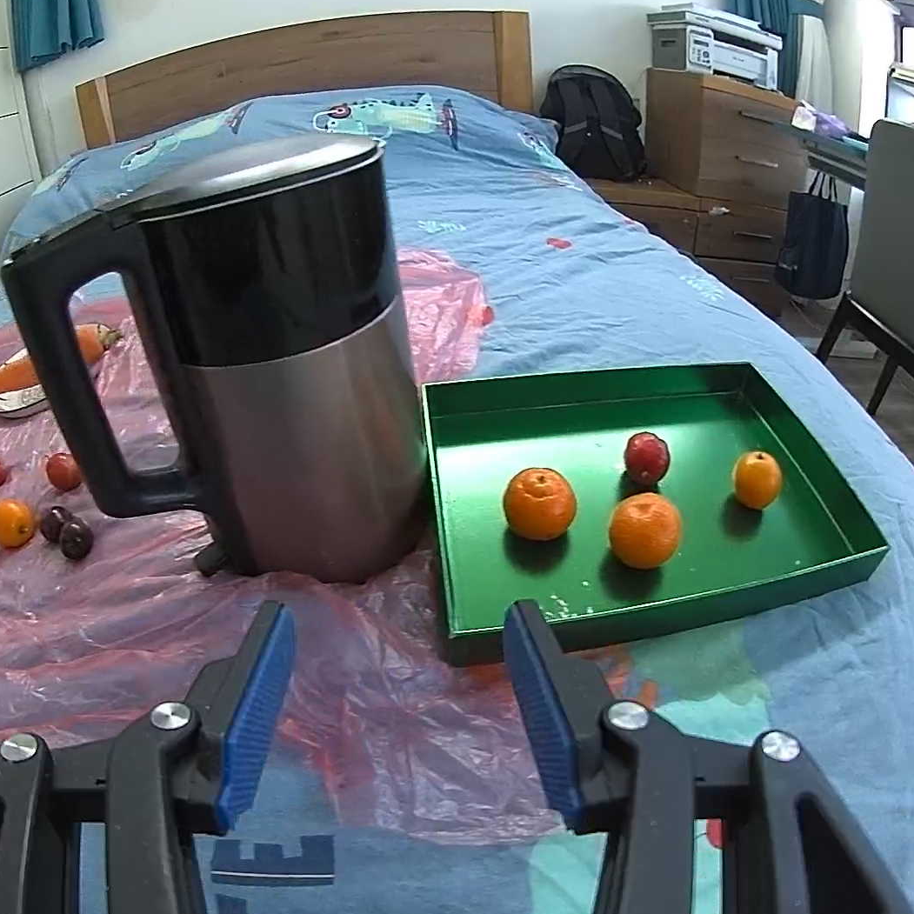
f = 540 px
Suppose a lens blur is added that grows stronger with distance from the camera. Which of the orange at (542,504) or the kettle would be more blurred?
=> the orange
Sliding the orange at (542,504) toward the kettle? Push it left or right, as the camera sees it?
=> left
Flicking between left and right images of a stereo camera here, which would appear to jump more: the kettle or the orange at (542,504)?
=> the kettle
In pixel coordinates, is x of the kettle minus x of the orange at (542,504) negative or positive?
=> negative
